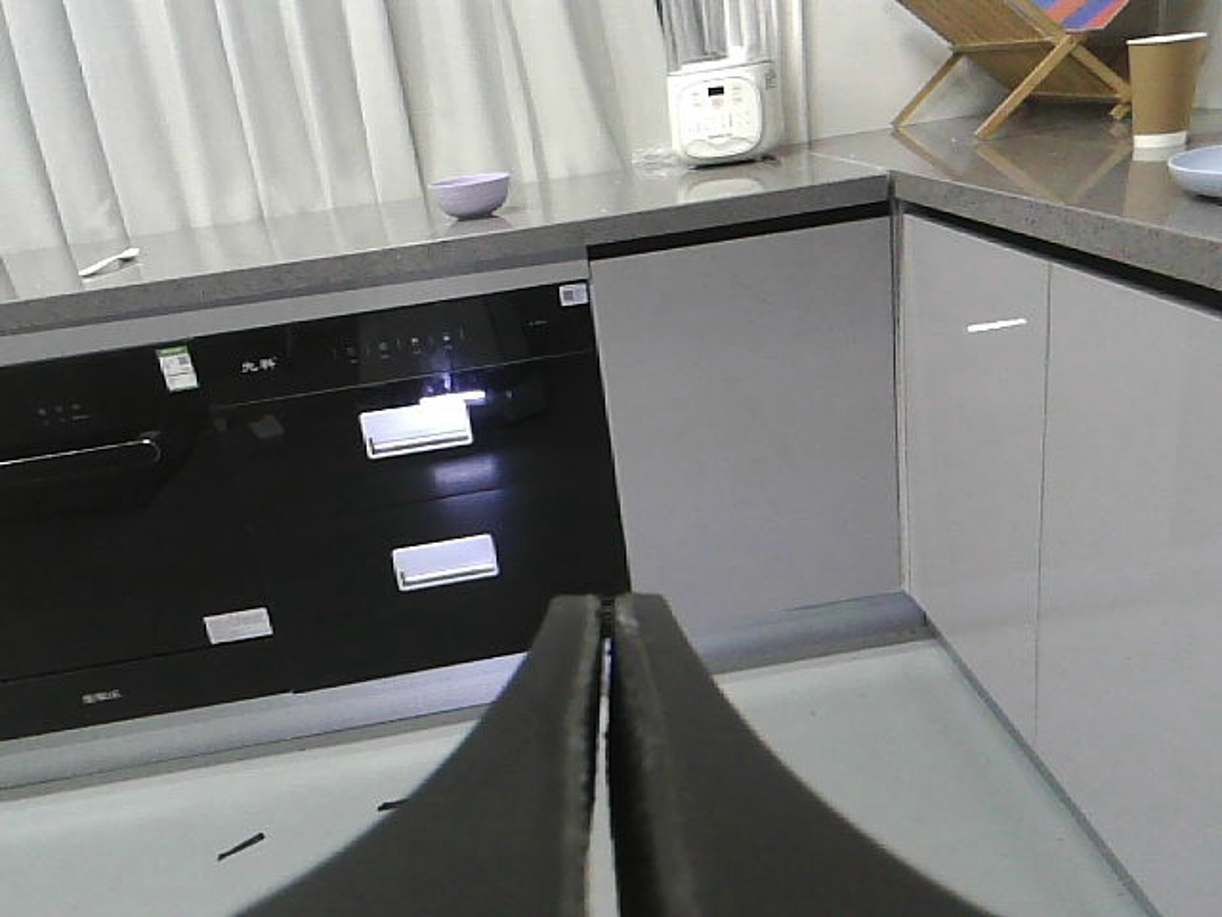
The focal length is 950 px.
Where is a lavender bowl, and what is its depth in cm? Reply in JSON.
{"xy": [472, 195], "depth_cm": 148.0}
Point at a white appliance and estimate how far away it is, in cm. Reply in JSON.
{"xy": [726, 104], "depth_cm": 168.3}
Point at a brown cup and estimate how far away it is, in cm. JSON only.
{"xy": [1163, 88], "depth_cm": 117.5}
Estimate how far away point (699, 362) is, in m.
1.469
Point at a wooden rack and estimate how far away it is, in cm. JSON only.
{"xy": [1003, 58], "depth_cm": 172.8}
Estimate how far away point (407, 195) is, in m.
1.949
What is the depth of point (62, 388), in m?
1.394
